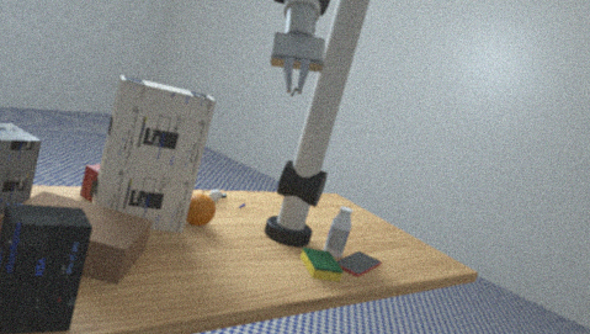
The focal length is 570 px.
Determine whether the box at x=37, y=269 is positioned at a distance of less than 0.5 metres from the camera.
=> no
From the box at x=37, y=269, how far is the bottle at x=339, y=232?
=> In the real scene, the box at x=37, y=269 and the bottle at x=339, y=232 are separated by 0.730 metres, point to point.
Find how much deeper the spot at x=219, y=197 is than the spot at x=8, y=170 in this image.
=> Relative to the spot at x=8, y=170, the spot at x=219, y=197 is further back by 0.504 metres.
